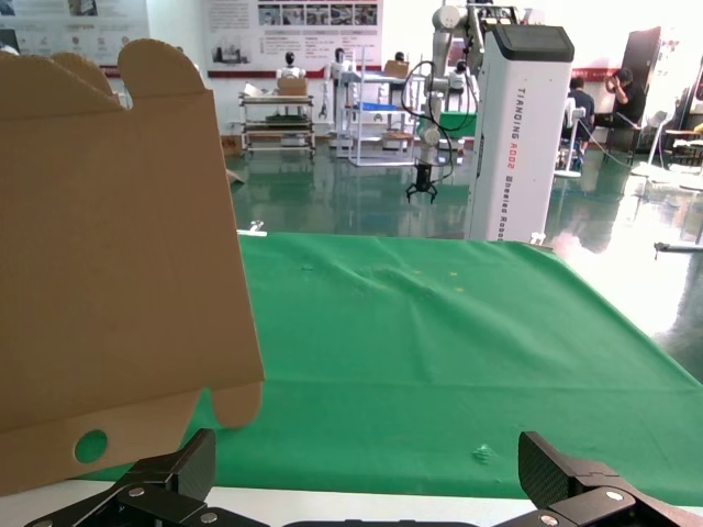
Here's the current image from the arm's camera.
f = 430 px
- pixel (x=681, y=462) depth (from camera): 34.6 cm
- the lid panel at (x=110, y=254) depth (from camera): 26.9 cm
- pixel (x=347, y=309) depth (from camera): 55.7 cm
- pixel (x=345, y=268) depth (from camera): 66.3 cm
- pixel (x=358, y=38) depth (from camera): 510.6 cm
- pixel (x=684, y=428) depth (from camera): 38.1 cm
